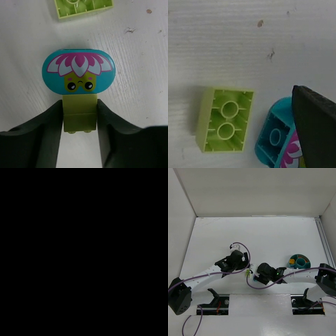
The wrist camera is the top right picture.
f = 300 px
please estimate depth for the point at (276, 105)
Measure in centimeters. 24.7 centimeters
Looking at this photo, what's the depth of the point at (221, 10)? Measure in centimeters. 20.6 centimeters
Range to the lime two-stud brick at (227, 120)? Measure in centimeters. 21.2 centimeters
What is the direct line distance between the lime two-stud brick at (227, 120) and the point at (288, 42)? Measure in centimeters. 7.9 centimeters
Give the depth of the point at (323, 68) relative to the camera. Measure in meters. 0.261 meters
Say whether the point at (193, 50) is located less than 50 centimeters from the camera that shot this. Yes
